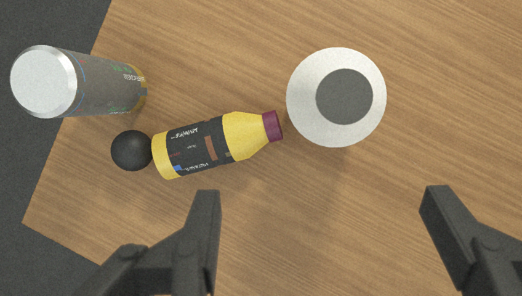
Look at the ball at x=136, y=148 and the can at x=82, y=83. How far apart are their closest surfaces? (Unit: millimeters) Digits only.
18
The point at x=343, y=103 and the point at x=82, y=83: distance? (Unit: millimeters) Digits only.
195
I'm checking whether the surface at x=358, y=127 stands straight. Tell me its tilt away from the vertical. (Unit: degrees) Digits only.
29
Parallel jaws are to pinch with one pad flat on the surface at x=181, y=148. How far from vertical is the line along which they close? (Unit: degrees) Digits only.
8
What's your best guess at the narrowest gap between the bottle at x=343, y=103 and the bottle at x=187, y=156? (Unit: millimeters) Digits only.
16
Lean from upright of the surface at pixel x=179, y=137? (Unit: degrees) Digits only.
53
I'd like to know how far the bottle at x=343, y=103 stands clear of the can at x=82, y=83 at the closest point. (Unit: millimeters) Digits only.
151
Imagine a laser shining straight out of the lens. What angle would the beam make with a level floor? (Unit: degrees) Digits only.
81
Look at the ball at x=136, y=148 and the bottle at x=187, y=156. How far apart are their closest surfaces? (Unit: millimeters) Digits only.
9
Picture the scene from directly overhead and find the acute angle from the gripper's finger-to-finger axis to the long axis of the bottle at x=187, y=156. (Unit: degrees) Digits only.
15
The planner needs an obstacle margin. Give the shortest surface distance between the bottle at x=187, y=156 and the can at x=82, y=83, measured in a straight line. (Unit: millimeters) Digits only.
36
